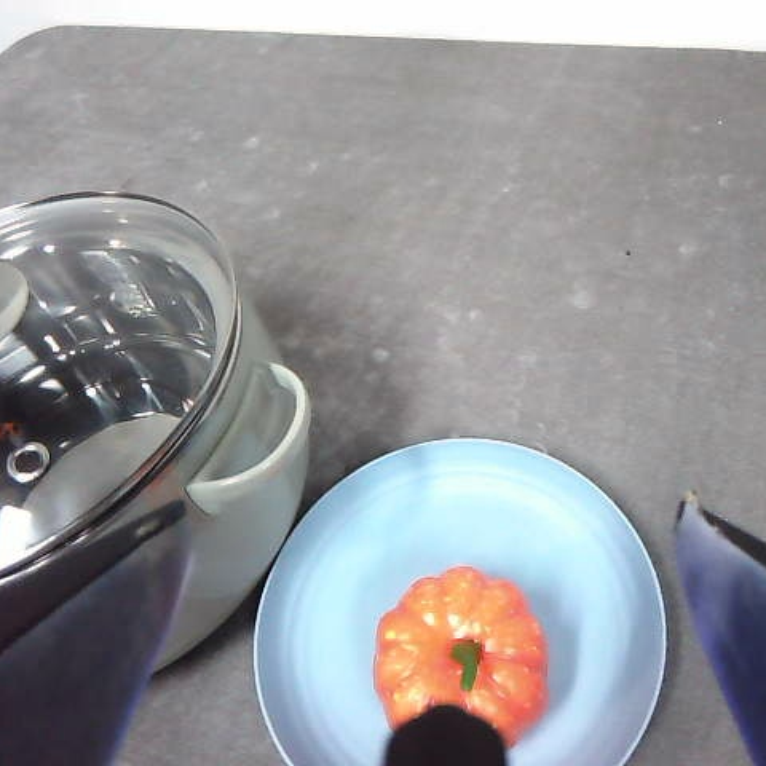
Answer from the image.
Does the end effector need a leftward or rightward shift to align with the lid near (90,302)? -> left
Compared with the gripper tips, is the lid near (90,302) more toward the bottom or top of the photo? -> top
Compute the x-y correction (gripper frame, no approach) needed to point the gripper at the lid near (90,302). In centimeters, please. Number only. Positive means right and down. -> (-19.8, 3.7)
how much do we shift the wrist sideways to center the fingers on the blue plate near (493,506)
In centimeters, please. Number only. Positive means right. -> 3.4
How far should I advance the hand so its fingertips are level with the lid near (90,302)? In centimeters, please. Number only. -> 29.2
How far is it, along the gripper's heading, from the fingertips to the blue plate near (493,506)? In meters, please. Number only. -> 0.236
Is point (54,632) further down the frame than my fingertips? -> yes
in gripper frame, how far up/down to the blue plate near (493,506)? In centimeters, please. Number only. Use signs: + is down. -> 14.0
